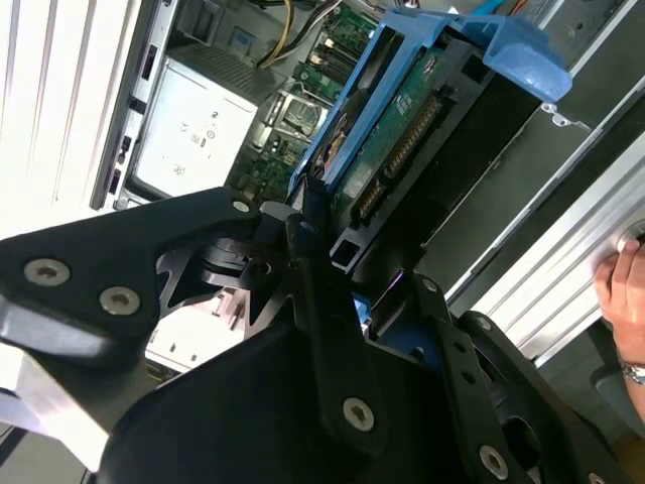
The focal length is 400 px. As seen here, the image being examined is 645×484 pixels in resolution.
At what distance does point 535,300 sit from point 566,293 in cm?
4.3

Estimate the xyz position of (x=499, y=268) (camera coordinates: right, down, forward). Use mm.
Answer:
(160, 26, 356)

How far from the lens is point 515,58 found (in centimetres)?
9.7

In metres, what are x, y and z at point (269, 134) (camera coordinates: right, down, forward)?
(-0.060, -0.124, 0.472)

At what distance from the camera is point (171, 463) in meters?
0.053

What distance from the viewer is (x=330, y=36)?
41.4cm

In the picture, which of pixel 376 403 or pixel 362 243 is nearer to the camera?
pixel 376 403

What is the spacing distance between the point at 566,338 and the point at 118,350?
0.696 metres

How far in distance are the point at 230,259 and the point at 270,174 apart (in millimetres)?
402

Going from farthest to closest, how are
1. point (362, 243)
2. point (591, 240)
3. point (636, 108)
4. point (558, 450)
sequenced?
point (591, 240)
point (636, 108)
point (362, 243)
point (558, 450)

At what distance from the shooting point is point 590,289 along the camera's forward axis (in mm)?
562

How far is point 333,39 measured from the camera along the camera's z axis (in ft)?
1.357

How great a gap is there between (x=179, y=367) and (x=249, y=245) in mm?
692

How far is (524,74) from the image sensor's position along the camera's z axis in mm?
99

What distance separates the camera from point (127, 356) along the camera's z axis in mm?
65

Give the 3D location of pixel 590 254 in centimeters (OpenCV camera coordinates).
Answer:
(36.5, 2.0, 53.6)

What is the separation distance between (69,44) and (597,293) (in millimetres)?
743

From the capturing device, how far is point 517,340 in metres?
0.621

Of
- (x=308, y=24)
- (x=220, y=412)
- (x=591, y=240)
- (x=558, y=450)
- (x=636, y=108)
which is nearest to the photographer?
(x=220, y=412)

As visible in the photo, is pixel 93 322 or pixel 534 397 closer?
pixel 93 322

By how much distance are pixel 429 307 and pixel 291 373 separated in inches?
2.15

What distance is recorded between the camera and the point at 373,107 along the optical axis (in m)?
0.144

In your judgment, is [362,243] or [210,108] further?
[210,108]
